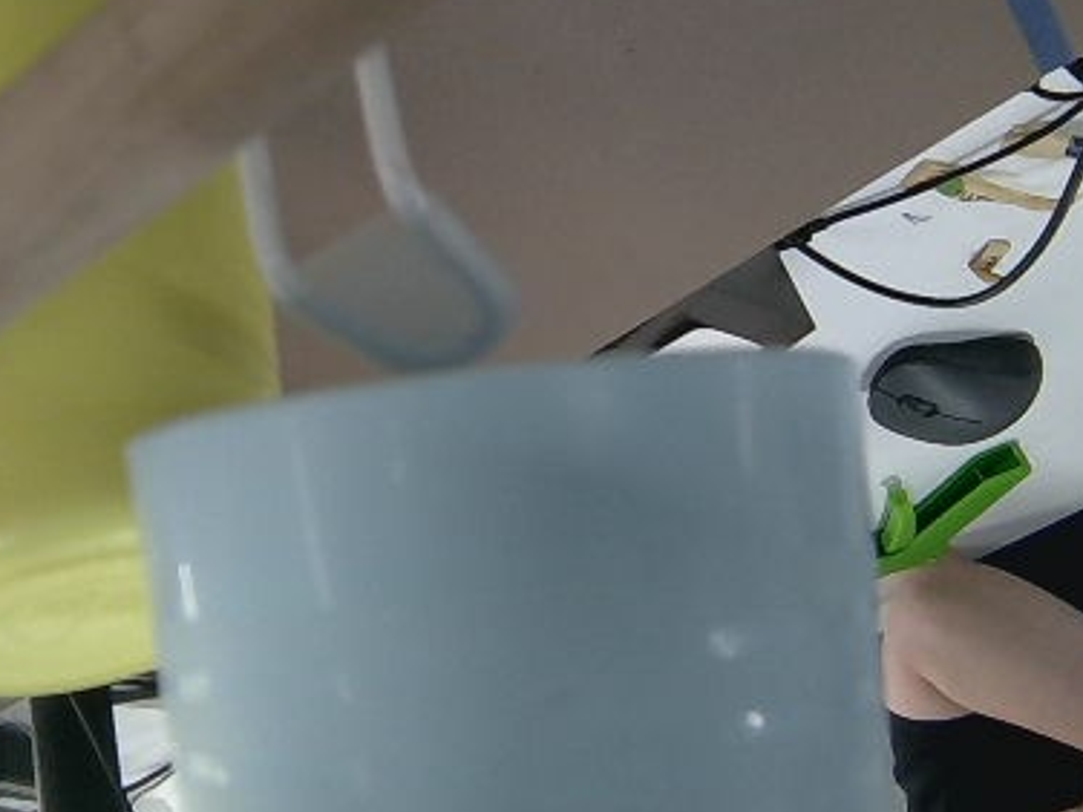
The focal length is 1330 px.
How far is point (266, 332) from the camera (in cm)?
19.0
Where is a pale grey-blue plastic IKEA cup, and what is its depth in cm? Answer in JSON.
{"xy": [517, 634], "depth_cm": 9.4}
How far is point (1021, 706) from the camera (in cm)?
91.7
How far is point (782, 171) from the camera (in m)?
0.40
